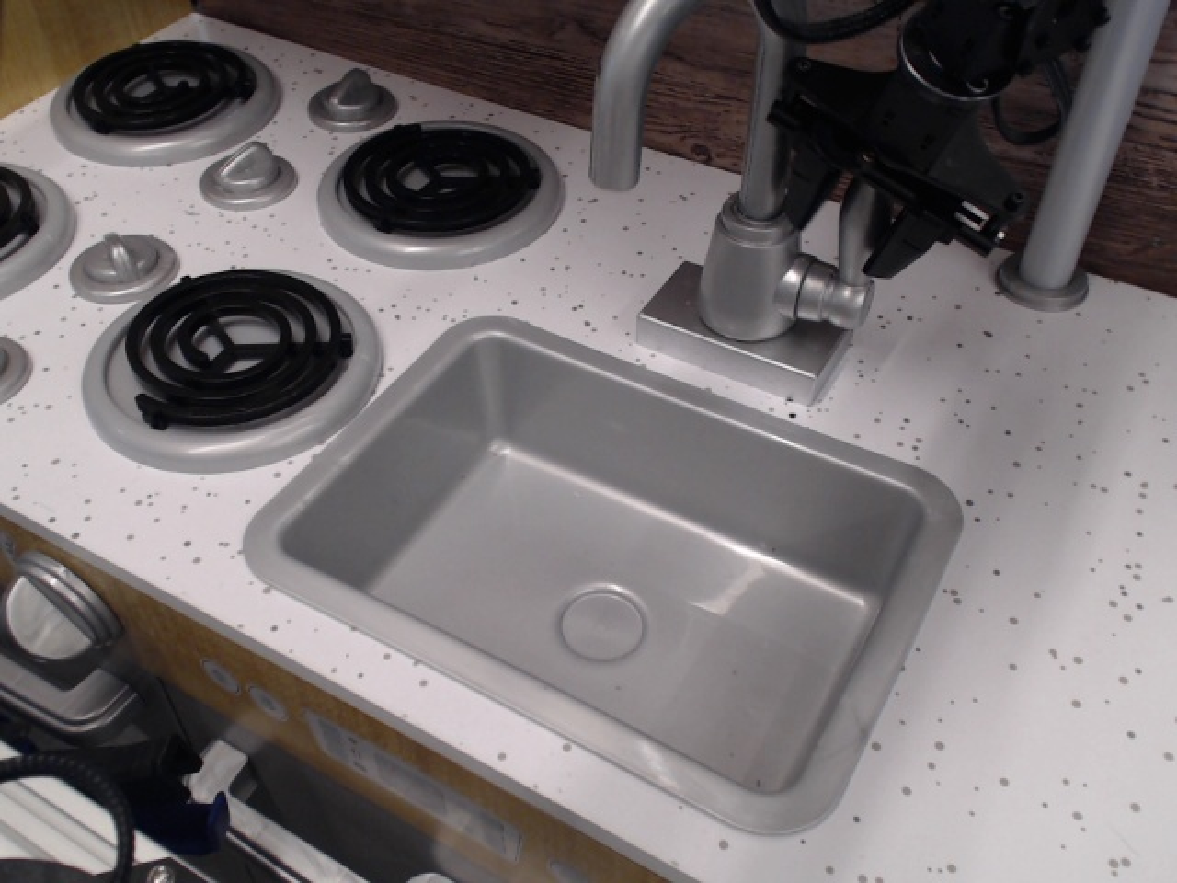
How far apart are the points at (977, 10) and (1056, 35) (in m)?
0.025
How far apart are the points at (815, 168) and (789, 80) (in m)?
0.036
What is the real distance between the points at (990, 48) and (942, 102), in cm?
2.4
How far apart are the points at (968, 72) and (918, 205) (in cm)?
7.9
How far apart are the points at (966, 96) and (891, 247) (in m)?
0.088
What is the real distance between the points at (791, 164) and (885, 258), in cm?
5.5
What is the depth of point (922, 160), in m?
0.401
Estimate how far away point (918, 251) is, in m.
0.435
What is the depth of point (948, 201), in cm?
41.8
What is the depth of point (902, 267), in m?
0.450
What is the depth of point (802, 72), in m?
0.414
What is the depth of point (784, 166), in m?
0.441
